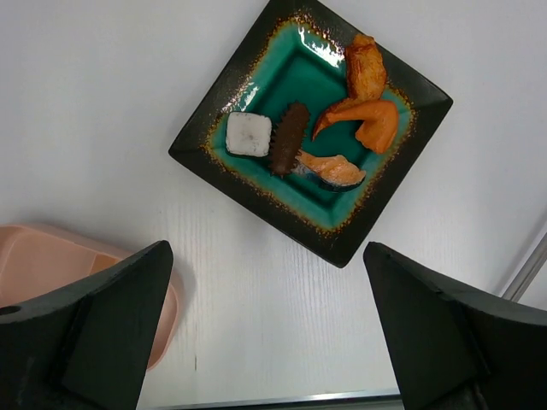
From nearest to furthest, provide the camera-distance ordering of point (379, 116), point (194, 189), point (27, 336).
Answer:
point (27, 336) < point (379, 116) < point (194, 189)

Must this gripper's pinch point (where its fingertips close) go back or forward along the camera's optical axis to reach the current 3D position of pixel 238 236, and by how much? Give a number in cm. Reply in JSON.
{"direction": "forward", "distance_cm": 19.5}

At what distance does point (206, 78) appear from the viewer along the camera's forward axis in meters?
0.340

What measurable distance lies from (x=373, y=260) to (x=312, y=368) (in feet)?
0.834

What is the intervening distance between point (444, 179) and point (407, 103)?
93 mm

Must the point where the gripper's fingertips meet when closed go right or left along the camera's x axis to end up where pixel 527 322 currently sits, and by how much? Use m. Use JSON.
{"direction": "right", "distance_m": 0.051}

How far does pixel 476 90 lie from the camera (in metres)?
0.364

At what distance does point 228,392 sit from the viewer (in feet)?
1.130

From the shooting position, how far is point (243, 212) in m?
0.345

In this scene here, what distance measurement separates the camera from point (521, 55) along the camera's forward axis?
36.8 centimetres

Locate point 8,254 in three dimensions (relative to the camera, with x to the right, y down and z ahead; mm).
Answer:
(-261, 45, 322)

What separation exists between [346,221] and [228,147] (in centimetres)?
13.7

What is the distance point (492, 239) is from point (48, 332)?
1.360 ft

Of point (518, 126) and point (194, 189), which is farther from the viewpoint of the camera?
point (518, 126)

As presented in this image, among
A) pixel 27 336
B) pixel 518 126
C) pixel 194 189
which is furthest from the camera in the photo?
pixel 518 126

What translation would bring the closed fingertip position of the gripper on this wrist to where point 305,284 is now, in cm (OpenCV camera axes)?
(3.4, 6.0, 20.1)

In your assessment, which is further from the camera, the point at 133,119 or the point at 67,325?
the point at 133,119

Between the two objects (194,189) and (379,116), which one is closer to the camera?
(379,116)

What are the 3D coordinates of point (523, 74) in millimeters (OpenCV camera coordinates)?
(278, -149, 368)

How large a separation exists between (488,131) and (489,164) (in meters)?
0.037

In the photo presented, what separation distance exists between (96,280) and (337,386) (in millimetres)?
329

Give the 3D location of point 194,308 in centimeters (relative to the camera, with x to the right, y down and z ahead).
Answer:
(-8.2, 10.3, 34.1)

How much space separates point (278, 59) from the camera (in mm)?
332

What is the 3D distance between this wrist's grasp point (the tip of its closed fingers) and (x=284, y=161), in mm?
173

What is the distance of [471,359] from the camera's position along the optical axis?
0.073 metres

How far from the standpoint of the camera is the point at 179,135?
318 mm

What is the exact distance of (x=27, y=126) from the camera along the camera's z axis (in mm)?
328
